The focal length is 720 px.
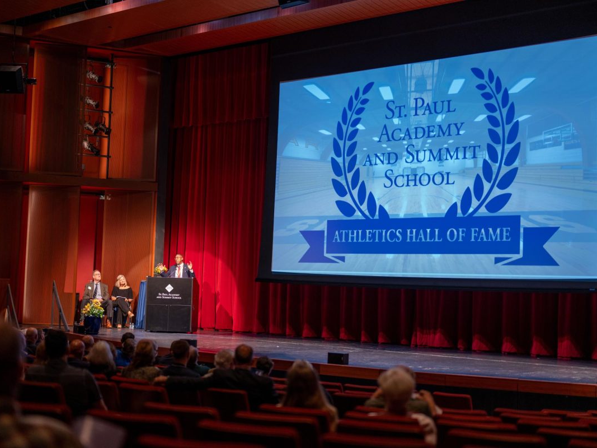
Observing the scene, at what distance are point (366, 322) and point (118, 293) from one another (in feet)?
14.4

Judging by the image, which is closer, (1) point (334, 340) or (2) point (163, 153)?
(1) point (334, 340)

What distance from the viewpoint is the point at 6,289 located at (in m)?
10.5

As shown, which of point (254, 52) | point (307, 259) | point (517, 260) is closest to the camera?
point (517, 260)

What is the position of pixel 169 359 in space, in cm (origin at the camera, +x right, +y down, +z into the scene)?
(-99, 105, 555)

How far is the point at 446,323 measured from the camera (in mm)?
9868

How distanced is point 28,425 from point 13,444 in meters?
0.05

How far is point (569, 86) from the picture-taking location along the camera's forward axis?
26.6 feet

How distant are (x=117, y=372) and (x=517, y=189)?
18.1ft

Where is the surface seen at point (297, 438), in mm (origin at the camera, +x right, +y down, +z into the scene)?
(-3, 603, 2018)

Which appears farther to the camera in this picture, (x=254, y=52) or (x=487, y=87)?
(x=254, y=52)

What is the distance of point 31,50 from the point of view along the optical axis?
41.4ft

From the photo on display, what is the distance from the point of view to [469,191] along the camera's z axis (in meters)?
8.73

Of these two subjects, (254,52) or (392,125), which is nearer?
(392,125)

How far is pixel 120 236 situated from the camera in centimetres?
1321

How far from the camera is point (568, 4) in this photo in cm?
815

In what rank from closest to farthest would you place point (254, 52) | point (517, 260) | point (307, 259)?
point (517, 260) < point (307, 259) < point (254, 52)

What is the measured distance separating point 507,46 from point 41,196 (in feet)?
26.9

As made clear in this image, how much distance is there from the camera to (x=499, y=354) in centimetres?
896

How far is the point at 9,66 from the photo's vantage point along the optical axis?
11.0 meters

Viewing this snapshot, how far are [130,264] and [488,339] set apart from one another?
663 centimetres

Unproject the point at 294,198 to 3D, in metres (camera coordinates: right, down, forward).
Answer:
(-0.06, -0.37, 10.53)

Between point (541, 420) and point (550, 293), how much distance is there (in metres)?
5.72
